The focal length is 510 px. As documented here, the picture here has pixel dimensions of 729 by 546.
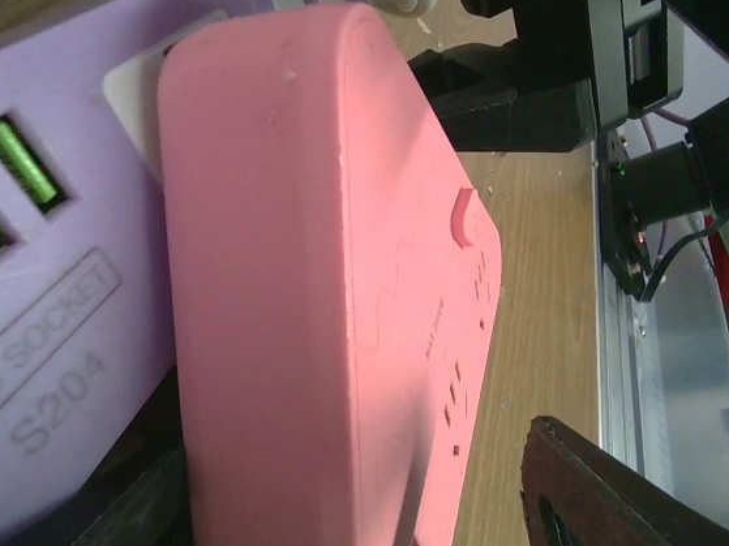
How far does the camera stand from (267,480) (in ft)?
0.240

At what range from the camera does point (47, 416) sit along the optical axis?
0.065m

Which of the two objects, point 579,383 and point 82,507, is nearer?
point 82,507

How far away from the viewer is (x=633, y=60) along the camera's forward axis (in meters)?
0.129

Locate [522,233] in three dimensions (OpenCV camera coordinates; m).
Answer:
(0.088, -0.022, 0.285)

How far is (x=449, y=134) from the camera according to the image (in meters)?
0.133

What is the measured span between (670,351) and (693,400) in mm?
65

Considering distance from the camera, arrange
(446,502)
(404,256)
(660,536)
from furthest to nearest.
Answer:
(446,502)
(404,256)
(660,536)

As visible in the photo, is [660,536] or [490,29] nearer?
[660,536]

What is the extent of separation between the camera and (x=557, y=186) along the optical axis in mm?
355

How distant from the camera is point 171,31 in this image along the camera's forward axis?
8.3 centimetres

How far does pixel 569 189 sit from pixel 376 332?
34.1 cm

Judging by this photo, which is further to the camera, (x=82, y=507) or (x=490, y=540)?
(x=490, y=540)

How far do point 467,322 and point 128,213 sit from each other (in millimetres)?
86

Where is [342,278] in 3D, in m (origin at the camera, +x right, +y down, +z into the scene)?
(-0.003, 0.001, 0.068)

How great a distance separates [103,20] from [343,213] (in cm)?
4.5

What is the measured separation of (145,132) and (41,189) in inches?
0.75

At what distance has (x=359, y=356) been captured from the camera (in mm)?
71

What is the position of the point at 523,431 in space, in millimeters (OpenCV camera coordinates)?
(70, 70, 226)

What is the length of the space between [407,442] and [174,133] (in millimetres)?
63

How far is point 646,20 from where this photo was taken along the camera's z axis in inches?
4.69

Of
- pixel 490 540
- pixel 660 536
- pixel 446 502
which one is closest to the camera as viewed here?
pixel 660 536

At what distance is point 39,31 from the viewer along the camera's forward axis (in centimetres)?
6.5
